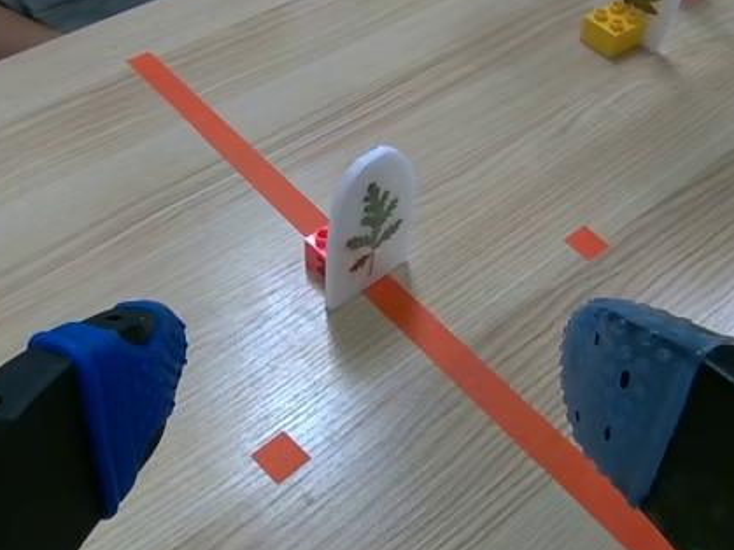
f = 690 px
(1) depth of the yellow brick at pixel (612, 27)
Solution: approx. 49.7 cm
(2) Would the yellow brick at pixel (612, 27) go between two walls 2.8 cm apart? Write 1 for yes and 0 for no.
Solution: 0
